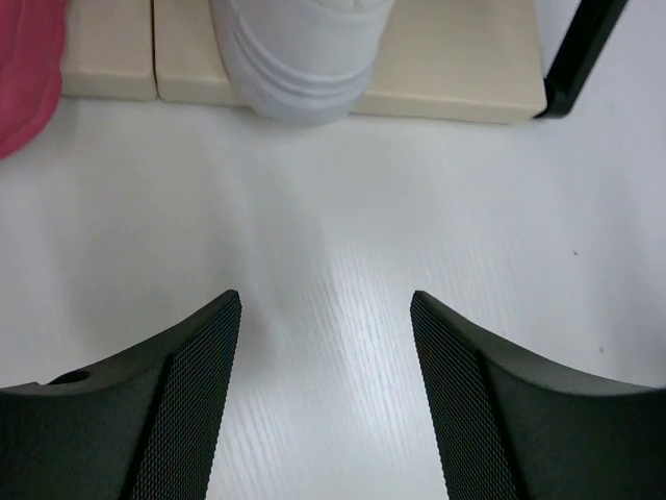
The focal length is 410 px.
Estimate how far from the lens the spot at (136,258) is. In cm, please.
19.7
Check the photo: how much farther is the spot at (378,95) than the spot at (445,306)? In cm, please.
9.4
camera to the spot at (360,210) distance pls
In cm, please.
23.7
